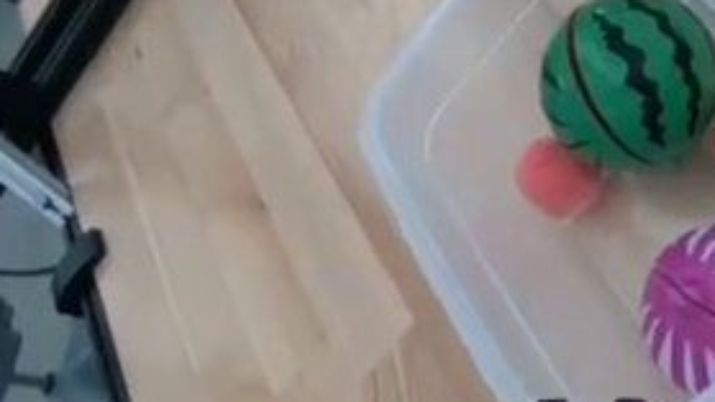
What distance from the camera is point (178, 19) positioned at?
2.046ft

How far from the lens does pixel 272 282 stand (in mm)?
457

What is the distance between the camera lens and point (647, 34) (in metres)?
0.257

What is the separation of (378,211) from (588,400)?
6.09 inches

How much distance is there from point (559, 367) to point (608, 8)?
133mm

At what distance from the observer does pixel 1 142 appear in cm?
66.7

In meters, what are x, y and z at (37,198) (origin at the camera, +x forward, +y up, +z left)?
(0.664, -0.001, 0.227)

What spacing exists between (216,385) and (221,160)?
0.139 metres

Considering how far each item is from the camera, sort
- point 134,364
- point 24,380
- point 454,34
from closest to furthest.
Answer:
1. point 454,34
2. point 134,364
3. point 24,380

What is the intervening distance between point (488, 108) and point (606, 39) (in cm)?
6.9

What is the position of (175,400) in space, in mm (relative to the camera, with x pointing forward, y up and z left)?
(489, -113, 100)

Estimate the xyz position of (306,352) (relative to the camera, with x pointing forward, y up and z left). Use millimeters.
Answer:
(421, -75, 24)

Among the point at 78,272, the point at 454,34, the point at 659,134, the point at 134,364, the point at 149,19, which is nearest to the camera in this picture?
the point at 659,134

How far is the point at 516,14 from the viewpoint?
0.979 ft

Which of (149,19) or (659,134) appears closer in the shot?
(659,134)

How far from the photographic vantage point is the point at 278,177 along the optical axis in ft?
1.583

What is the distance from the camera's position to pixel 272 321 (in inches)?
17.61

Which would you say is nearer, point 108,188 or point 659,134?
point 659,134

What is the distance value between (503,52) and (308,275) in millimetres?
178

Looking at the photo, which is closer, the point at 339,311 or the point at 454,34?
the point at 454,34

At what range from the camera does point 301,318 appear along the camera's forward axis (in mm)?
431

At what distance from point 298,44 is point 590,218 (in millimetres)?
244

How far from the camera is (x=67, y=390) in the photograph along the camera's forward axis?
6.463 ft
